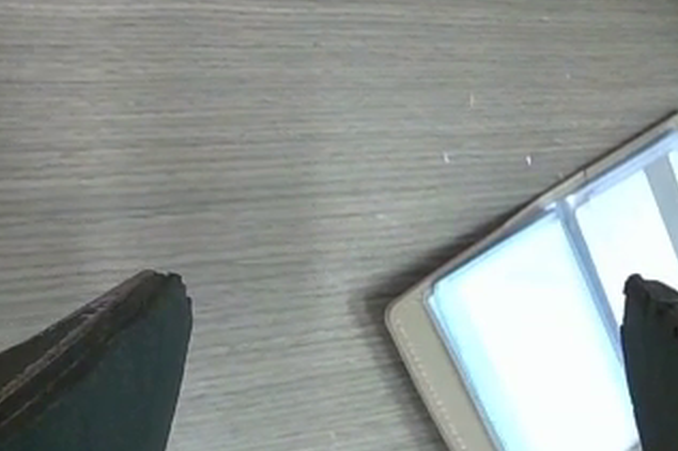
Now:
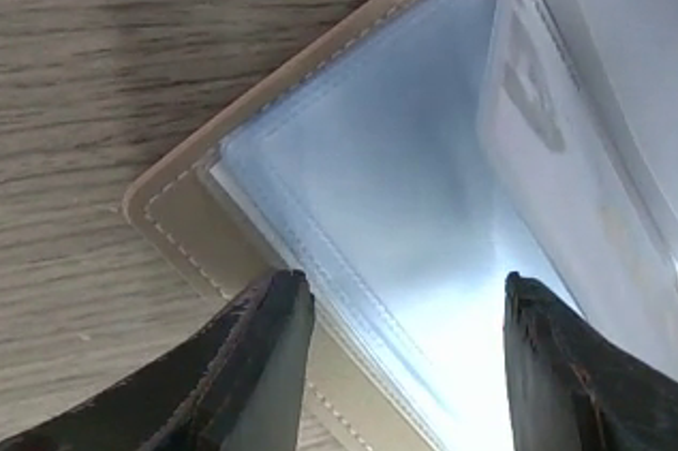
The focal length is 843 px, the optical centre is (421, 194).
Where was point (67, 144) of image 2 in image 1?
[333, 325]
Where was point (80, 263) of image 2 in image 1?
[333, 390]
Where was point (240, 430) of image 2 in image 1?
on the gripper
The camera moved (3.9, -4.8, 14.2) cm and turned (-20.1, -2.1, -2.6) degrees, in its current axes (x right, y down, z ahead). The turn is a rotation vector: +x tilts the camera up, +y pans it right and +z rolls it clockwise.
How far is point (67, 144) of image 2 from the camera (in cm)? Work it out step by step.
In image 1: (333, 325)
Lens distortion: small
Without the rotation = (333, 325) rotated by (20.1, 2.1, 2.6) degrees = (365, 23)
Disparity in x = 365 − 67 = 298 px
Pixels from centre = 365 − 421 = -56 px
Depth = (focal length × move right − pixels from centre × move ahead) / disparity = (843 × 3.9 − (-56) × 14.2) / 298 = (3287.7 − (-795.2)) / 298 = 4082.9 / 298 = 13.7 cm
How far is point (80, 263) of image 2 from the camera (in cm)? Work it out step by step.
In image 1: (333, 390)
Lens distortion: small
Without the rotation = (333, 390) rotated by (20.1, 2.1, 2.6) degrees = (364, 87)
Disparity in x = 364 − 80 = 284 px
Pixels from centre = 364 − 421 = -57 px
Depth = (focal length × move right − pixels from centre × move ahead) / disparity = (843 × 3.9 − (-57) × 14.2) / 284 = (3287.7 − (-809.4)) / 284 = 4097.1 / 284 = 14.4 cm
